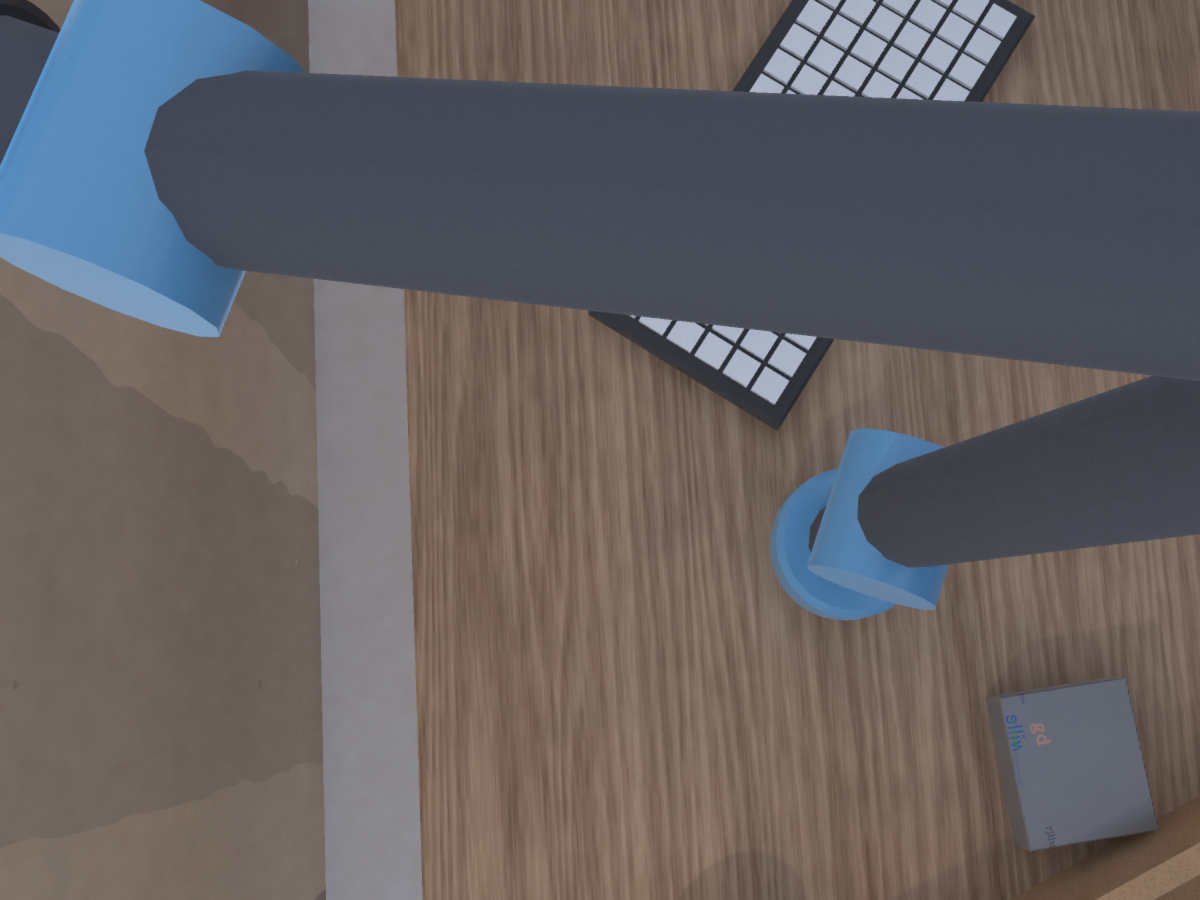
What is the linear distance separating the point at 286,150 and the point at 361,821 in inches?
54.41

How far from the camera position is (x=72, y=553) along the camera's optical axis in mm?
844

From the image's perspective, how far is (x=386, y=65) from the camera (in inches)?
68.51

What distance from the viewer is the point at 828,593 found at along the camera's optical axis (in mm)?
759

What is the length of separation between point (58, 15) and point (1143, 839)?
80.4cm

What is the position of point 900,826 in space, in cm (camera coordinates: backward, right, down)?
(-77.3, 16.7, 21.0)

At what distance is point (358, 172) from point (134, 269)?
6.4cm

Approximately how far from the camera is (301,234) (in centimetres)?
31.6

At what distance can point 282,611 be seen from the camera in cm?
142.2

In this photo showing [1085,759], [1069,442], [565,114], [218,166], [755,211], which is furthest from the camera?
[1085,759]

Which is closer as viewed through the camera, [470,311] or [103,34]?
[103,34]

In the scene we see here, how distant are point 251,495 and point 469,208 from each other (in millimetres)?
1069

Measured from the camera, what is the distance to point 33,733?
771mm

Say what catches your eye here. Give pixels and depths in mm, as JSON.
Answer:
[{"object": "box", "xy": [1071, 764], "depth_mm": 751}]

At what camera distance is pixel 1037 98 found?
2.773ft

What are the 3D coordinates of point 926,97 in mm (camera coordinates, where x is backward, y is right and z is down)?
(-829, 195, -211)

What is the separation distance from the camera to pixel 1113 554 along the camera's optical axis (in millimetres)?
799

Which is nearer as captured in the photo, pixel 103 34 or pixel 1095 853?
pixel 103 34
